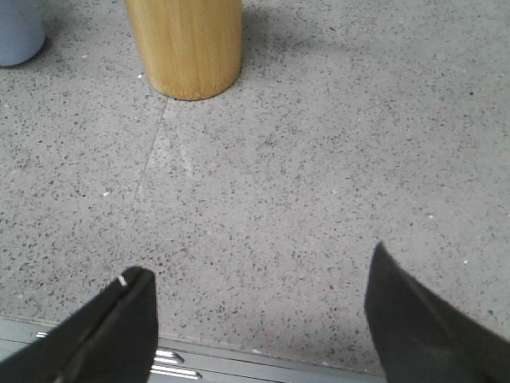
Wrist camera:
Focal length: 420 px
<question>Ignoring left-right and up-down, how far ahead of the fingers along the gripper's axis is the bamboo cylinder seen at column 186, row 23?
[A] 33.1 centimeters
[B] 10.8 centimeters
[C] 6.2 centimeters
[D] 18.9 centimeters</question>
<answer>D</answer>
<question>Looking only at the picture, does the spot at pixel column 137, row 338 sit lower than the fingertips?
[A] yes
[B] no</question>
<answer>A</answer>
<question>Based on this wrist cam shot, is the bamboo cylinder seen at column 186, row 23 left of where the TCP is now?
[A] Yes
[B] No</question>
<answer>A</answer>
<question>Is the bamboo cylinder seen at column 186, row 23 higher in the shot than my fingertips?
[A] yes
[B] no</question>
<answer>A</answer>
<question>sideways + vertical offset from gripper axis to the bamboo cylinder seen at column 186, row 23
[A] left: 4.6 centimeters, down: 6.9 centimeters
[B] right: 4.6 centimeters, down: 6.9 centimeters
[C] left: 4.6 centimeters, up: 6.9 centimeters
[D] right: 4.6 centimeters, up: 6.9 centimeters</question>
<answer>C</answer>
